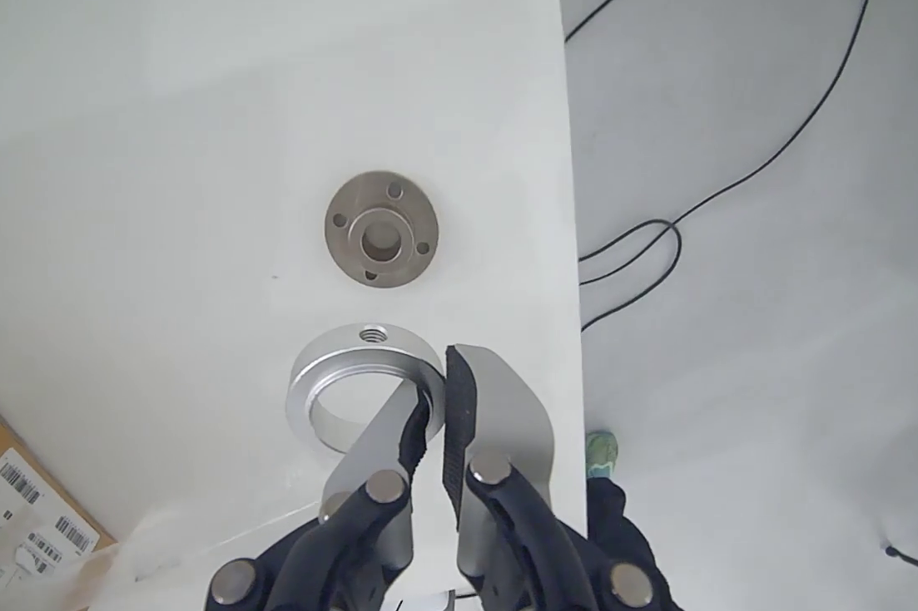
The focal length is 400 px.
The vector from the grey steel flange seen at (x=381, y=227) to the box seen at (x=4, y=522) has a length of 11.7 inches.
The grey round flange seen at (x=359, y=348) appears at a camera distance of 4.5 inches.
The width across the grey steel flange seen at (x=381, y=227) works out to 2.1 inches.
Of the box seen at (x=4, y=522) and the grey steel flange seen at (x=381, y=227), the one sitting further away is the box.
